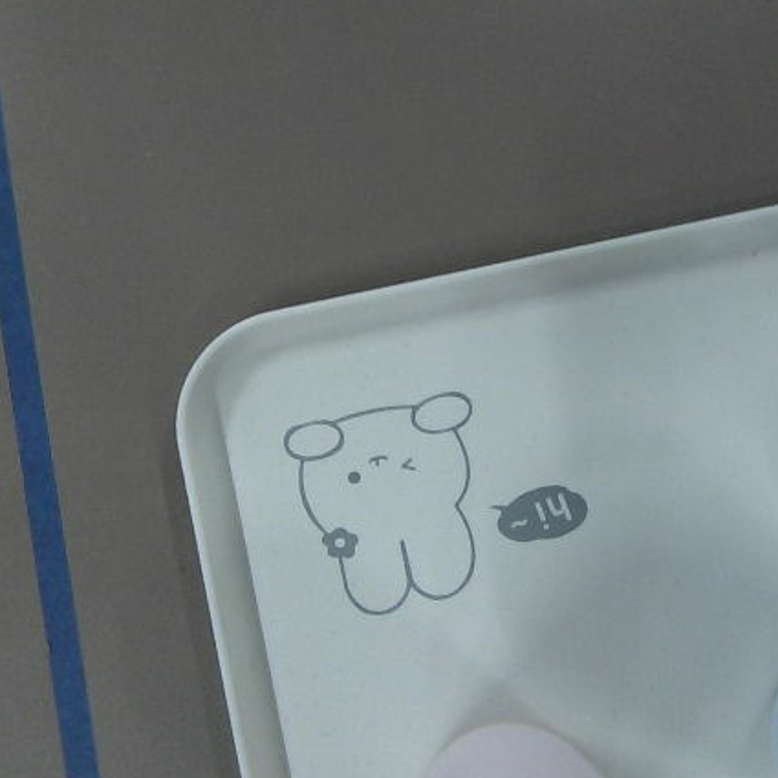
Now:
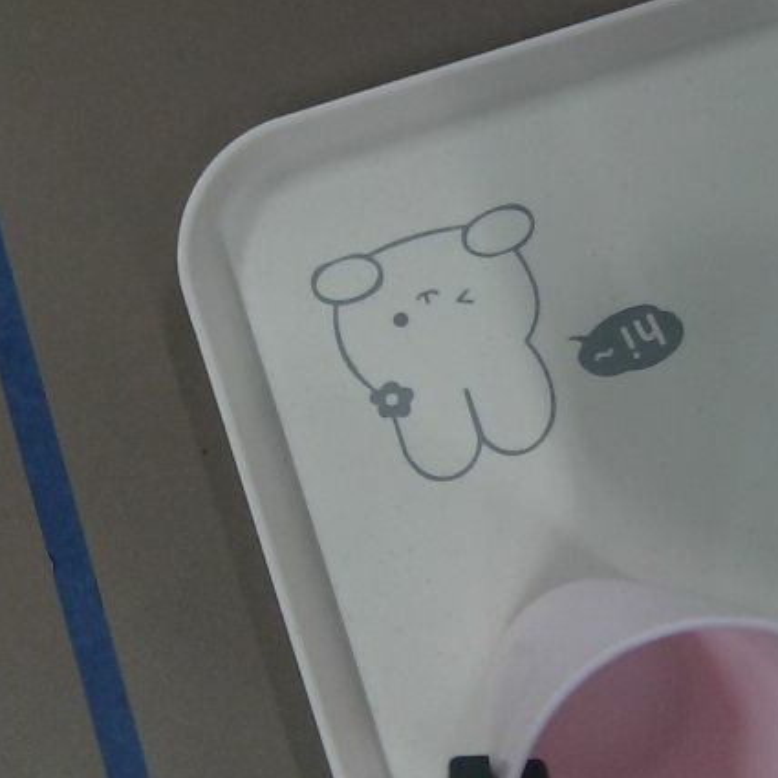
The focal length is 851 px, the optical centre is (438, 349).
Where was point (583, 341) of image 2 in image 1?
[502, 510]
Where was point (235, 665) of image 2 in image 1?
[188, 750]
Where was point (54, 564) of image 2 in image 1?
[51, 649]
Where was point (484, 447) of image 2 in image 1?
[411, 590]
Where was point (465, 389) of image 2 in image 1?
[401, 540]
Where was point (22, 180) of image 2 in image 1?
[62, 332]
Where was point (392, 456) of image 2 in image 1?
[335, 590]
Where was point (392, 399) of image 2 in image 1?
[340, 543]
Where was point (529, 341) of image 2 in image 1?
[459, 506]
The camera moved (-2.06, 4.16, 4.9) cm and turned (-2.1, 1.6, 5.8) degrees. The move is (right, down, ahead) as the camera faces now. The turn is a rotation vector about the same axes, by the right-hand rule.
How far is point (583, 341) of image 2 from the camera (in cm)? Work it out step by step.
Same point in image 1: (502, 510)
Lens distortion: small
Corrected for the turn = (502, 510) rotated by (2.1, -1.6, -5.8) degrees = (492, 472)
Shift in y = 472 - 341 = 131 px
Pixels from centre = 472 - 349 = 123 px
Depth = (focal length * move down - pixels from centre * move ahead) / shift = (851 * 4.16 - 123 * 4.9) / 131 = (3540.16 - 602.7) / 131 = 2937.46 / 131 = 22.4 cm
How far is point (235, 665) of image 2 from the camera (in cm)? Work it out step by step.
Same point in image 1: (188, 750)
Lens distortion: small
Corrected for the turn = (188, 750) rotated by (2.1, -1.6, -5.8) degrees = (207, 740)
Shift in y = 740 - 665 = 75 px
Pixels from centre = 740 - 349 = 391 px
Depth = (focal length * move down - pixels from centre * move ahead) / shift = (851 * 4.16 - 391 * 4.9) / 75 = (3540.16 - 1915.9) / 75 = 1624.26 / 75 = 21.7 cm
